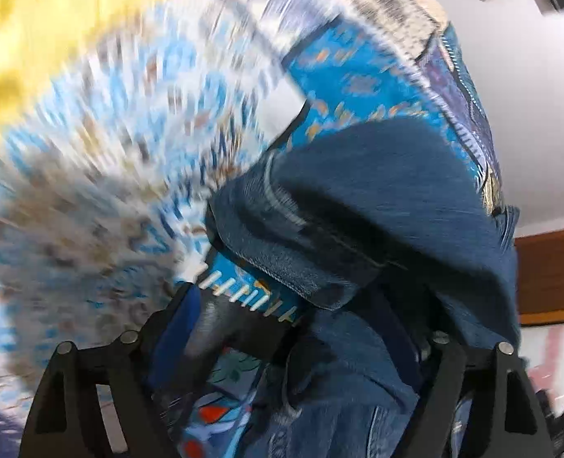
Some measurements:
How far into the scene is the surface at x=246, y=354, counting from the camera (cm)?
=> approx. 14.4 centimetres
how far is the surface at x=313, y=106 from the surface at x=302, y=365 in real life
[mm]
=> approx. 173 millimetres
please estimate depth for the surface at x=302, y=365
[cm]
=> approx. 13.0 centimetres
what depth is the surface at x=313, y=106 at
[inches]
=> approx. 6.7 inches
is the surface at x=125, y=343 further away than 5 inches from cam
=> no
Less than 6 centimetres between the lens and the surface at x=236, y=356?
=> no
